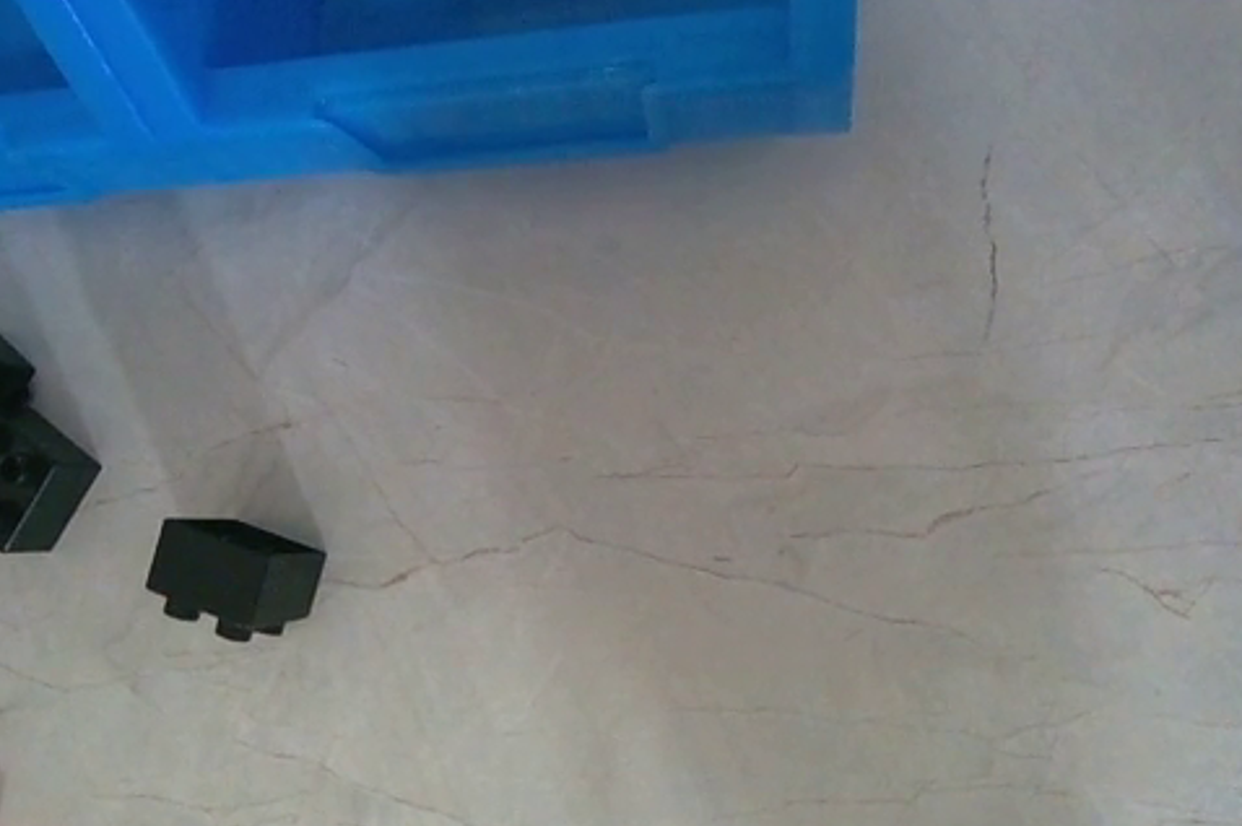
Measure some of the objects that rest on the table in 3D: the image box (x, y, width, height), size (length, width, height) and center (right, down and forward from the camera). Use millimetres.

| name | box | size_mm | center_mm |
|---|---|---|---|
| black toy brick | [148, 519, 177, 123] | [34, 27, 32] | [-98, 41, 260] |

